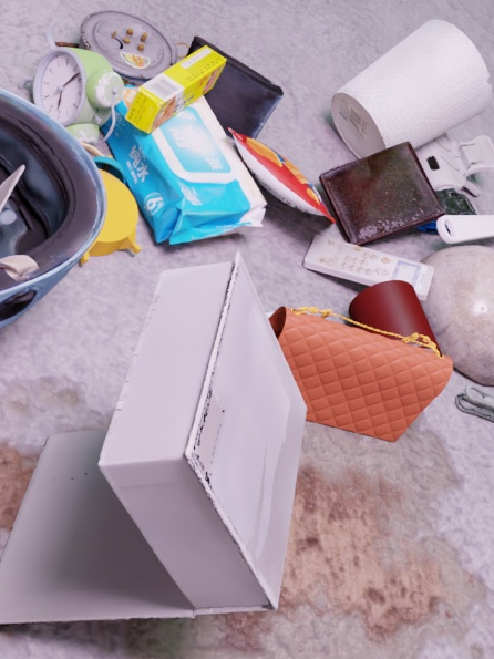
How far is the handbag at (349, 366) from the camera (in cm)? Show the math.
Edge pixels: (269, 319), (452, 372)
Real size across the view ≈ 17.7 cm
Size in the image = sqrt((452 - 269)^2 + (372 - 319)^2) = 191 px
Focal length ≈ 1020 px
Distance from the camera = focal length * real size / size in the image = 1020 * 17.7 / 191 = 94.5 cm
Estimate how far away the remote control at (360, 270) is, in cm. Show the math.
Edge pixels: (309, 247), (431, 280)
Real size across the view ≈ 13.7 cm
Size in the image = sqrt((431 - 309)^2 + (280 - 247)^2) = 126 px
Distance from the camera = focal length * real size / size in the image = 1020 * 13.7 / 126 = 110.9 cm
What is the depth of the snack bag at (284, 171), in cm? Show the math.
Edge pixels: (227, 130), (334, 219)
Real size across the view ≈ 14.9 cm
Size in the image = sqrt((334 - 227)^2 + (219 - 130)^2) = 139 px
Distance from the camera = focal length * real size / size in the image = 1020 * 14.9 / 139 = 109.3 cm
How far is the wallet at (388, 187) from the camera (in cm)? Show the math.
Edge pixels: (333, 215), (428, 178)
Real size across the view ≈ 11.6 cm
Size in the image = sqrt((428 - 333)^2 + (215 - 178)^2) = 102 px
Distance from the camera = focal length * real size / size in the image = 1020 * 11.6 / 102 = 116.0 cm
